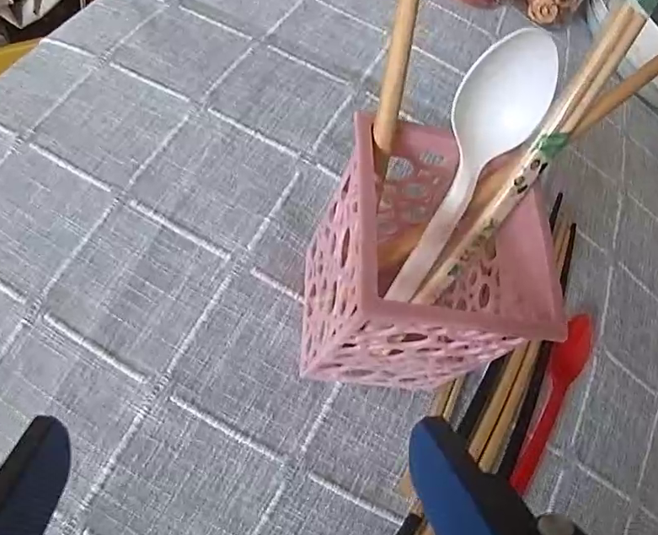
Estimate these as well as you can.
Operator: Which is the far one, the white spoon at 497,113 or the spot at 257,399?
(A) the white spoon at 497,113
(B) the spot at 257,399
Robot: (B) the spot at 257,399
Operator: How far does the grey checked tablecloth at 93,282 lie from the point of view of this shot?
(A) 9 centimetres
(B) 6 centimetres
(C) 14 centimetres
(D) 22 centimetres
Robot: (D) 22 centimetres
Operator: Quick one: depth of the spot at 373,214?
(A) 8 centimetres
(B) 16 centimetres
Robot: (B) 16 centimetres
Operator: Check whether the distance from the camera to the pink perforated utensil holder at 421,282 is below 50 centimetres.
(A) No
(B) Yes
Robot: (B) Yes
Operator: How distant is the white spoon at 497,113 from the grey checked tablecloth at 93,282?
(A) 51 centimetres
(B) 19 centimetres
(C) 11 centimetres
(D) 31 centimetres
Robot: (B) 19 centimetres
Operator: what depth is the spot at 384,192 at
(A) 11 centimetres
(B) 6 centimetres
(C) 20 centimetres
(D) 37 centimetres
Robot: (C) 20 centimetres
